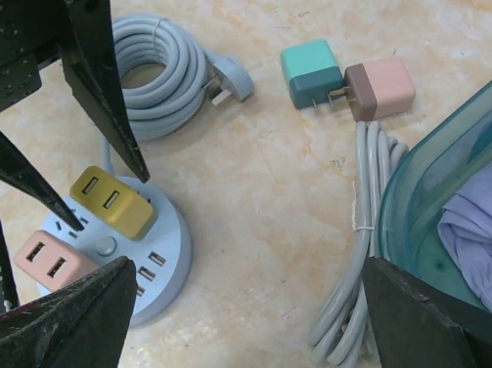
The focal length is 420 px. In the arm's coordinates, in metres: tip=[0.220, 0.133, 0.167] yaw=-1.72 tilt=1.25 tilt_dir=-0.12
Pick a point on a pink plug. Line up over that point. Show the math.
Pink plug: at (53, 260)
Spot straight below the gripper: (270, 321)
Offset right in the image ≈ -0.124 m
Offset up in the image ≈ 0.027 m
Image right, in the arm's axes = (cos(yaw), sin(yaw)) = (cos(-1.72), sin(-1.72)) = (-0.149, -0.989)
Image up, in the arm's axes = (-sin(yaw), cos(yaw)) = (0.989, -0.149)
Move = offset right × image right + offset up × image up = -0.124 × (-0.149, -0.989) + 0.027 × (0.989, -0.149) = (0.045, 0.119) m
Target = tip + move = (0.220, 0.133) + (0.045, 0.119) = (0.265, 0.252) m
Distance to move = √(0.045² + 0.119²) = 0.127 m
Already lined up (within 0.02 m)? 0.127 ≥ 0.02, so no
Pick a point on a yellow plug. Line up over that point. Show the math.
Yellow plug: at (111, 202)
Spot straight below the gripper: (270, 321)
Offset right in the image ≈ -0.094 m
Offset up in the image ≈ 0.063 m
Image right, in the arm's axes = (cos(yaw), sin(yaw)) = (cos(-1.72), sin(-1.72)) = (-0.149, -0.989)
Image up, in the arm's axes = (-sin(yaw), cos(yaw)) = (0.989, -0.149)
Move = offset right × image right + offset up × image up = -0.094 × (-0.149, -0.989) + 0.063 × (0.989, -0.149) = (0.076, 0.084) m
Target = tip + move = (0.220, 0.133) + (0.076, 0.084) = (0.296, 0.217) m
Distance to move = √(0.076² + 0.084²) = 0.113 m
Already lined up (within 0.02 m)? 0.113 ≥ 0.02, so no
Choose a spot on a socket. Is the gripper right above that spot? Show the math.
Socket: at (166, 254)
Spot straight below the gripper: (270, 321)
Offset right in the image ≈ -0.069 m
Offset up in the image ≈ 0.042 m
Image right, in the arm's axes = (cos(yaw), sin(yaw)) = (cos(-1.72), sin(-1.72)) = (-0.149, -0.989)
Image up, in the arm's axes = (-sin(yaw), cos(yaw)) = (0.989, -0.149)
Move = offset right × image right + offset up × image up = -0.069 × (-0.149, -0.989) + 0.042 × (0.989, -0.149) = (0.052, 0.062) m
Target = tip + move = (0.220, 0.133) + (0.052, 0.062) = (0.272, 0.195) m
Distance to move = √(0.052² + 0.062²) = 0.081 m
Lined up (within 0.02 m)? 0.081 ≥ 0.02, so no
